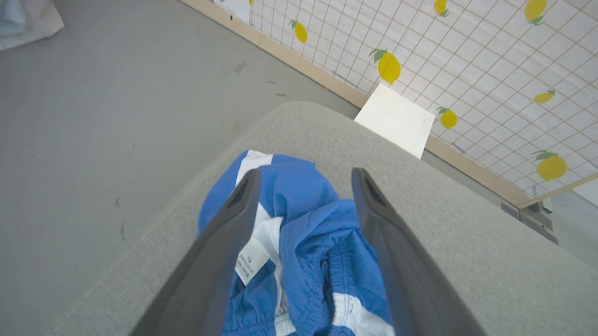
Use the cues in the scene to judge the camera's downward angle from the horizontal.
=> 58°
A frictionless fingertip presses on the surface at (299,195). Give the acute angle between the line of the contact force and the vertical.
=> 6°
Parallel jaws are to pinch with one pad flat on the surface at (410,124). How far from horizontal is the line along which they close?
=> 87°
